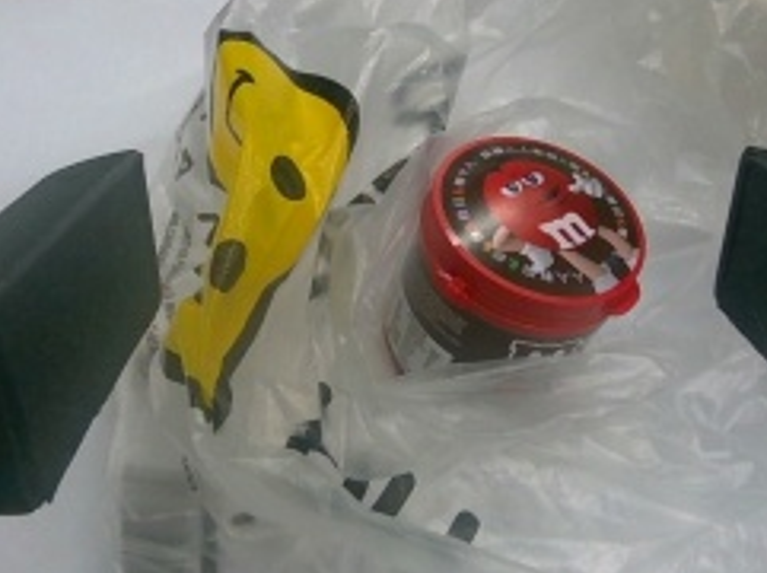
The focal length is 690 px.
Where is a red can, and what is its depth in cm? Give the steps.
Location: (523, 262)
Edge pixels: (405, 260), (642, 230)
Span in pixels = √((642 - 405)² + (260 - 230)²) = 239 px
Actual span ≈ 7.1 cm
Depth = focal length × actual span / span in pixels = 690 × 7.1 / 239 = 20.5 cm
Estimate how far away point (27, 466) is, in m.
0.068
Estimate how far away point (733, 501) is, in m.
0.192
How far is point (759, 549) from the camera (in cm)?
19.7
